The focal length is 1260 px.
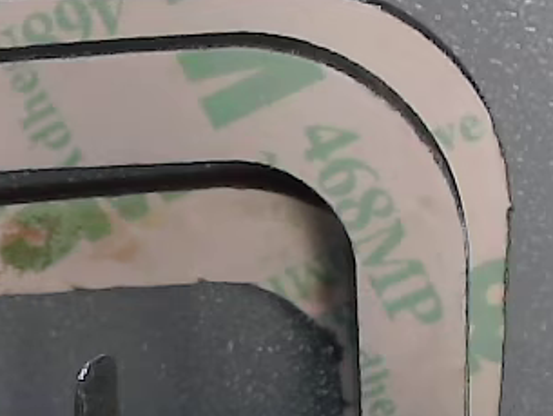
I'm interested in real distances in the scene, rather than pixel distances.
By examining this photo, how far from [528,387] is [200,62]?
2.34 inches

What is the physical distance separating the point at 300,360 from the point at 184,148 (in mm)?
38

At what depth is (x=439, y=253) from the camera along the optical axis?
4.73 inches

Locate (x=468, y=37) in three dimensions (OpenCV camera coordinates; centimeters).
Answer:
(2.0, -1.8, 13.1)

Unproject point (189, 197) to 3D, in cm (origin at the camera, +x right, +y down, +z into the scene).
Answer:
(-0.9, -0.1, 13.3)

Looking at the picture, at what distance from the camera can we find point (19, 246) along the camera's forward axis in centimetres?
13.6

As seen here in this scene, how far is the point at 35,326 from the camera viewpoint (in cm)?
14.6

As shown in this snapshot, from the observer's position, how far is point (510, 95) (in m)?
0.133

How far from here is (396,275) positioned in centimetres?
12.1

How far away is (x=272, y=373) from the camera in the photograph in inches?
5.76

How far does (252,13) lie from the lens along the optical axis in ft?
0.394

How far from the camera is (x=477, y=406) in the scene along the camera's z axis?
0.132 m

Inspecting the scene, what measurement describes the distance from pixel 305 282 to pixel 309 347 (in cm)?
1.2

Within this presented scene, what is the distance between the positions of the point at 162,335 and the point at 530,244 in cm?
4.4

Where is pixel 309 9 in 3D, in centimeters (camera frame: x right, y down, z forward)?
(0.3, -1.9, 11.9)

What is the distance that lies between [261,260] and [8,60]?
37 mm

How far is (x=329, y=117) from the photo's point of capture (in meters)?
0.116
